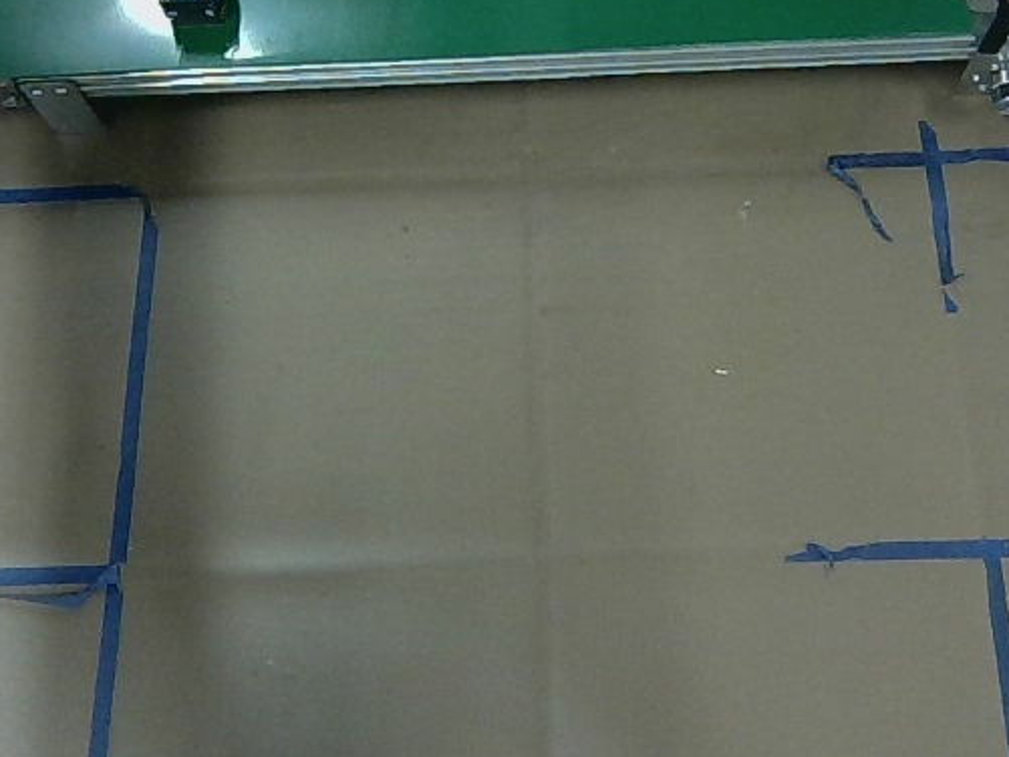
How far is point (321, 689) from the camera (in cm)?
76.7
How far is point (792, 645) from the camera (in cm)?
76.1
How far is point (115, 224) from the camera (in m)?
0.889
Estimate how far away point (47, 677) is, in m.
0.775
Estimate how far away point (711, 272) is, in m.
0.855
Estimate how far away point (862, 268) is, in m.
0.851
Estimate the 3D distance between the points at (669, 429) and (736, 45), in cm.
23.1
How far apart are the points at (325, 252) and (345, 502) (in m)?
0.156
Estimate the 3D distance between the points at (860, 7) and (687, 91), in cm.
12.3
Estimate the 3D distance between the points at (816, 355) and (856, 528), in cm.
10.3
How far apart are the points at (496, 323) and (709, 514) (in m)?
0.167
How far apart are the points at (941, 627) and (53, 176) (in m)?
0.600
